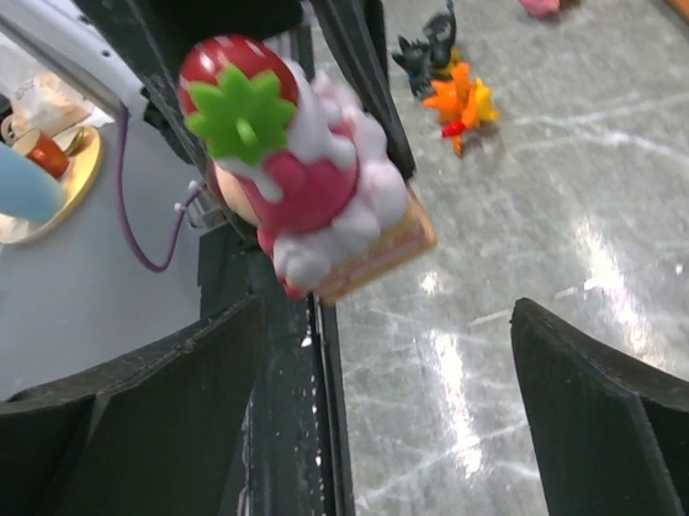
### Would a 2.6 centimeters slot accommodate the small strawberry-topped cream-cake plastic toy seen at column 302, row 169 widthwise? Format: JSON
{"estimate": false}

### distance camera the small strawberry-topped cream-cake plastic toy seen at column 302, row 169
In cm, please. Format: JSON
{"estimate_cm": 9.5}

